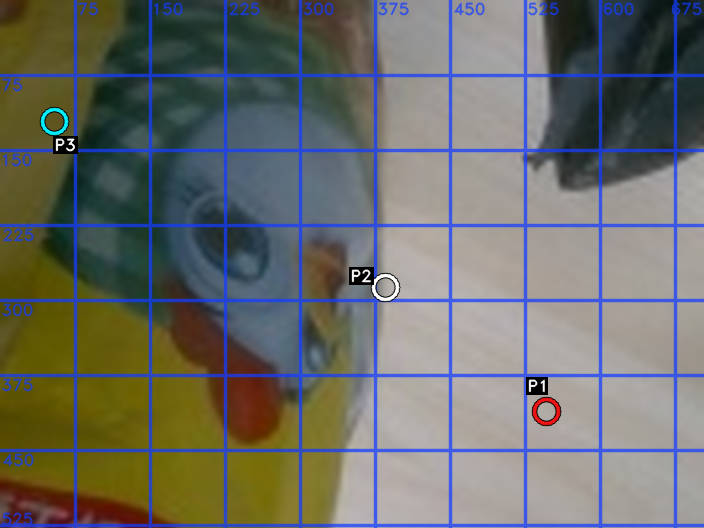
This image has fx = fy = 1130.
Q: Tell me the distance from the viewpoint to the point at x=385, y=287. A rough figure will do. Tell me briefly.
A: Roughly 0.25 meters.
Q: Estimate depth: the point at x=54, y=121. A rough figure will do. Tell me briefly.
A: Somewhere near 0.11 meters.
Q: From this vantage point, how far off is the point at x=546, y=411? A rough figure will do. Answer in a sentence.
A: It's roughly 0.29 meters from the lens.
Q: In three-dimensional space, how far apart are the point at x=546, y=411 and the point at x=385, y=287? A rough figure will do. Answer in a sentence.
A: It comes to 0.07 meters.
